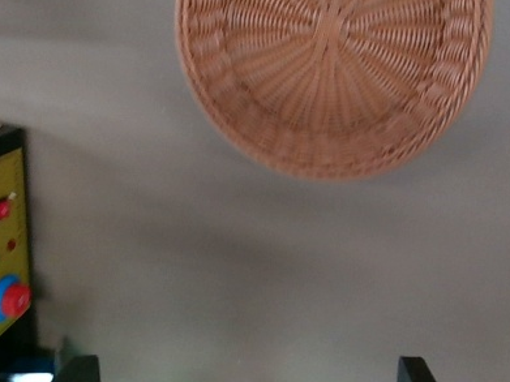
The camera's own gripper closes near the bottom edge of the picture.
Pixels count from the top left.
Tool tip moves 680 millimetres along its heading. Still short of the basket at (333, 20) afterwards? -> no
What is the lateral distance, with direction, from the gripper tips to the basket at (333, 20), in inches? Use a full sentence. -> Centering the tool tip on the basket at (333, 20) calls for a sideways translation of 2.2 inches right.
